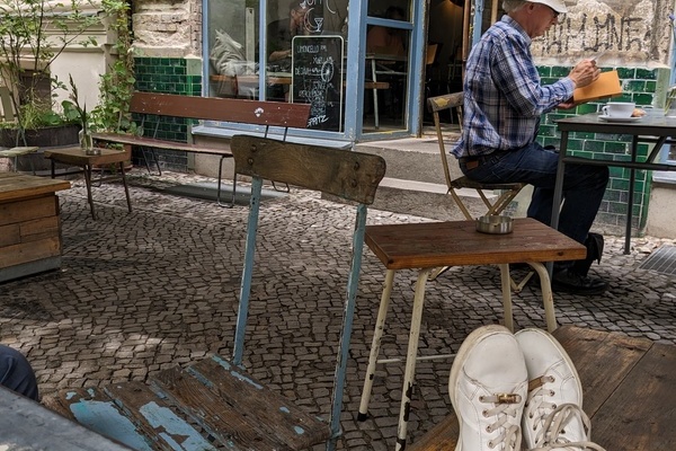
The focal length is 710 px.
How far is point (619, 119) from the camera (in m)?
3.854
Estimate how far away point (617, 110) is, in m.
3.895
